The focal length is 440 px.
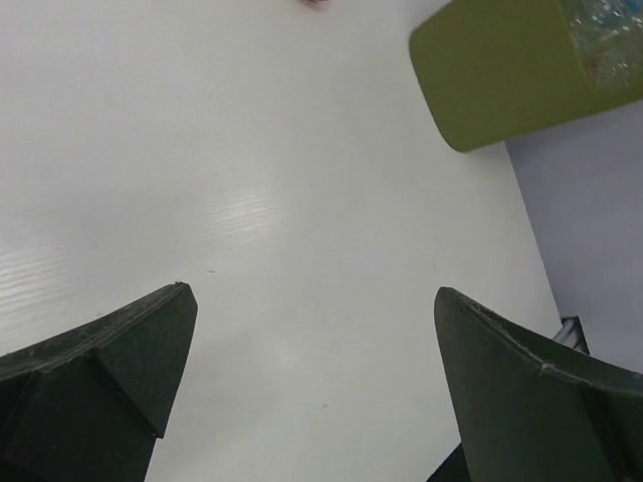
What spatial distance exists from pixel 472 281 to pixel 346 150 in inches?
10.65

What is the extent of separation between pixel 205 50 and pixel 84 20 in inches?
3.95

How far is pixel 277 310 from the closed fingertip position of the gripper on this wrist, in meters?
0.259

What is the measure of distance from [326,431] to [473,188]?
16.72 inches

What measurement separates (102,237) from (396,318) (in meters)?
0.317

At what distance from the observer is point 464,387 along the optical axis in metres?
0.114

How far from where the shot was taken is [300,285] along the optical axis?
1.389 feet

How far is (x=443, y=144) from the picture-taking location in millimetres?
629

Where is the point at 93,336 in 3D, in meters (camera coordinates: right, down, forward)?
(-0.050, 0.021, 0.096)

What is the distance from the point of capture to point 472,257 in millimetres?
623

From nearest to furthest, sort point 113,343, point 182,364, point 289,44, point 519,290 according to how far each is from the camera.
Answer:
1. point 113,343
2. point 182,364
3. point 289,44
4. point 519,290

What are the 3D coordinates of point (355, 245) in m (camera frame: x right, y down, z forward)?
(0.037, 0.005, 0.479)

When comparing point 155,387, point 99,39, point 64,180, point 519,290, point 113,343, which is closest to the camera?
point 113,343

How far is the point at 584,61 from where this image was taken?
0.465 metres

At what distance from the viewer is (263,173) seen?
42.0cm

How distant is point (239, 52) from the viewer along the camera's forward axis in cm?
42.9

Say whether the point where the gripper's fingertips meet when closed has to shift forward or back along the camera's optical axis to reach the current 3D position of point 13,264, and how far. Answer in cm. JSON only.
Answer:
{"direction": "forward", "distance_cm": 13.4}

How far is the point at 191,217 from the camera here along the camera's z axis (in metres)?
0.367

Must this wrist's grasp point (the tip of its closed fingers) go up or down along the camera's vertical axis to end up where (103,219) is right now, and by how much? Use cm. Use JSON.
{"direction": "up", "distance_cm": 3.4}

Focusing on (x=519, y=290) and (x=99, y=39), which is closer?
(x=99, y=39)

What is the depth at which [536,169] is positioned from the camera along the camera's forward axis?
764 millimetres

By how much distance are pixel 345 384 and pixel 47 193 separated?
308mm

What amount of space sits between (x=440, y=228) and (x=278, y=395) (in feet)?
1.052

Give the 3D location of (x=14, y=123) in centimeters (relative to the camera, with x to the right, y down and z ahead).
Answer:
(-21.0, -8.1, 29.8)

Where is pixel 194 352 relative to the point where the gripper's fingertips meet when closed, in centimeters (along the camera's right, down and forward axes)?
(-9.8, 7.1, 19.7)

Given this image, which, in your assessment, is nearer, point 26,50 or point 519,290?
point 26,50

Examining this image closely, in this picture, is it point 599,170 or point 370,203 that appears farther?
point 599,170
